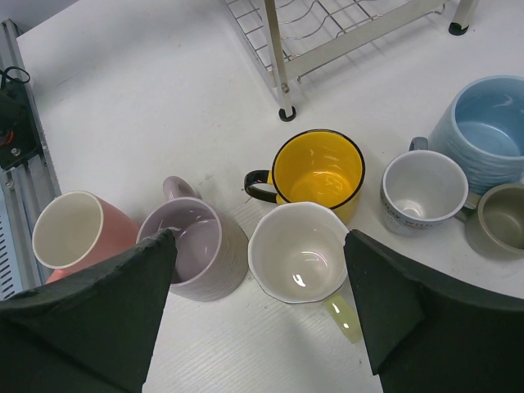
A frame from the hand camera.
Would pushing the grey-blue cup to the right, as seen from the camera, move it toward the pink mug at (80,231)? no
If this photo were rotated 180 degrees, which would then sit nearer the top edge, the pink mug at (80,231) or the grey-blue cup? the pink mug
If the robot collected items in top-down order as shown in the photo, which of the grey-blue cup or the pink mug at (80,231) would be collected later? the pink mug
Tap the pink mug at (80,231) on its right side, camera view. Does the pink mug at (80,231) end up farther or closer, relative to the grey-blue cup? farther
